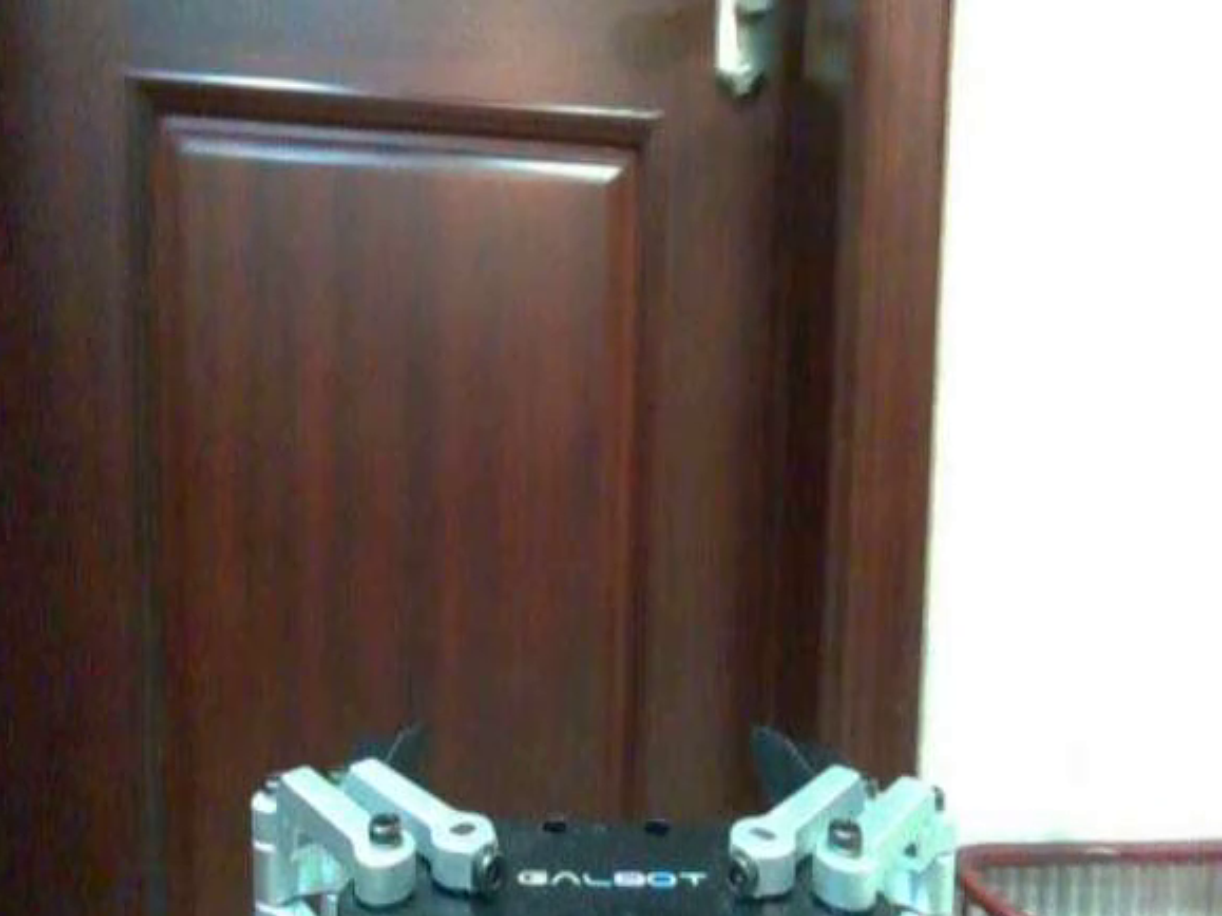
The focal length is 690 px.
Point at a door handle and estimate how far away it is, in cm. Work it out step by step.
Position in the image: (750, 58)
Endpoints: (716, 48), (775, 48)
Size in pixels = 775 - 716 = 59 px
True size ≈ 5.1 cm
Distance from the camera = focal length × true size / size in pixels = 690 × 5.1 / 59 = 59.6 cm
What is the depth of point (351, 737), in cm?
60.1
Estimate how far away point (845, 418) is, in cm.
52.3
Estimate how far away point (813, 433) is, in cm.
55.5
